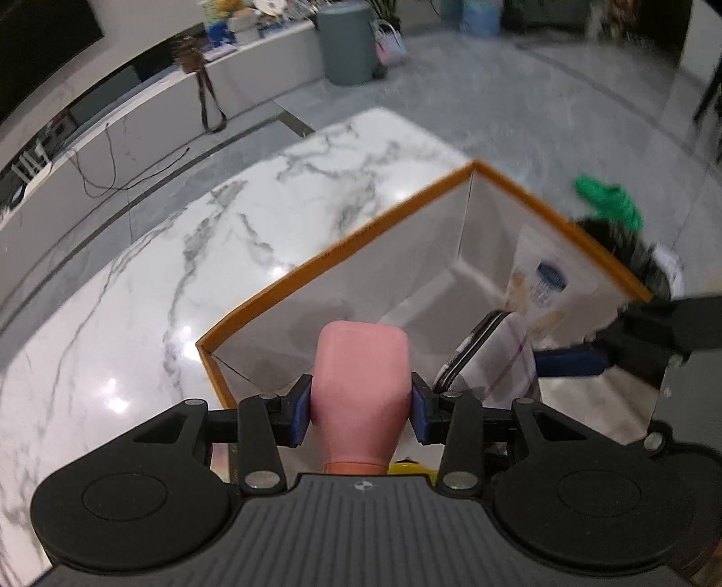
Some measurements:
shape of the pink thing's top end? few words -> rounded, dome-like
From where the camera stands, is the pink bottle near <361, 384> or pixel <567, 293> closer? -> pink bottle near <361, 384>
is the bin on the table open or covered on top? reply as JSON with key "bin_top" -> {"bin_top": "open"}
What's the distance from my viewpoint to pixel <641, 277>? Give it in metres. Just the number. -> 0.456
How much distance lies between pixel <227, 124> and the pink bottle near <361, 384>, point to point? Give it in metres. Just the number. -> 1.548
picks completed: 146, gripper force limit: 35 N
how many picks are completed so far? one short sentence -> 146 picks are completed so far.
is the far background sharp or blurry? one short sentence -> The far background is blurry.
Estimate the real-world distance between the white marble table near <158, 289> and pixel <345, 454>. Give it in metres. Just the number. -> 0.321
